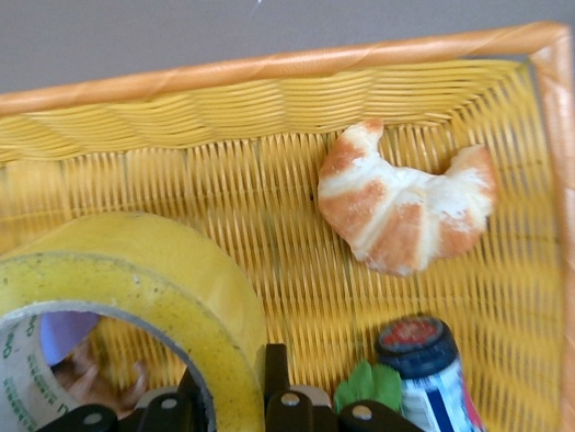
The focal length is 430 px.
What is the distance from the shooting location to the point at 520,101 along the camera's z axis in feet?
0.72

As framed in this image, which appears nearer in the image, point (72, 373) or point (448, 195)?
point (448, 195)

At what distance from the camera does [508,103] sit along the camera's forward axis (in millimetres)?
224

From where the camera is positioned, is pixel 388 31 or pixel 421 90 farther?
pixel 388 31

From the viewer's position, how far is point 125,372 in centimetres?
30.0

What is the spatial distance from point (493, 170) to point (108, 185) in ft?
0.78

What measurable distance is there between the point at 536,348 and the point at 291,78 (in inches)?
8.19

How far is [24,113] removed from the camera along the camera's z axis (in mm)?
206

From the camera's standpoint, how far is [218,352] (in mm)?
121

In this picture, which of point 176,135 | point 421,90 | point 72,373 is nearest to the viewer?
point 421,90

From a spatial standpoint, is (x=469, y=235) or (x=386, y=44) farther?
(x=469, y=235)

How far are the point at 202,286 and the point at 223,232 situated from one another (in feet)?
0.52

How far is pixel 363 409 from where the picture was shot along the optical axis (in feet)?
0.36

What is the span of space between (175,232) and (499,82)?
0.18 m

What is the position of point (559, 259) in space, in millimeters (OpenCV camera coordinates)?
(142, 23, 226)

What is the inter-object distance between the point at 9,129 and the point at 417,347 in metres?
0.26

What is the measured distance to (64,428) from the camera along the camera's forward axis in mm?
102

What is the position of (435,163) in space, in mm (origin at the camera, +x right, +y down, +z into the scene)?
(91, -32, 265)

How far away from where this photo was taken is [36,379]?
16.3 cm

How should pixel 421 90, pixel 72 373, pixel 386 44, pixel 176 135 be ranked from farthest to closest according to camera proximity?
1. pixel 72 373
2. pixel 176 135
3. pixel 421 90
4. pixel 386 44

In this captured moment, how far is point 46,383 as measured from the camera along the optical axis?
167mm

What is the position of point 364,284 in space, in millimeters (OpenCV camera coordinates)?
(51, 46, 288)

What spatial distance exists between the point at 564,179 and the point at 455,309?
11.3 cm
